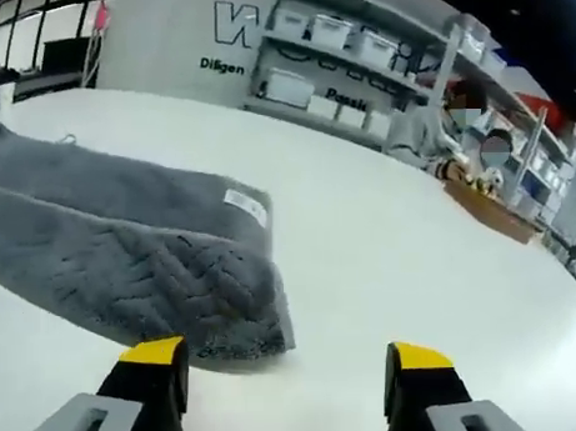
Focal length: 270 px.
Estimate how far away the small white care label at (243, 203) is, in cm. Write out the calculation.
Actual size ~ 5.1 cm
Endpoints: (226, 192), (267, 218)
Size in pixels = sqrt((267 - 226)**2 + (218 - 192)**2) = 49 px
Depth = focal length * actual size / size in pixels = 270 * 5.1 / 49 = 28.1 cm
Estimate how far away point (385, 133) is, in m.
2.179
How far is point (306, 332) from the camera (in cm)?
17.2
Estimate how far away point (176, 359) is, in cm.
8.5
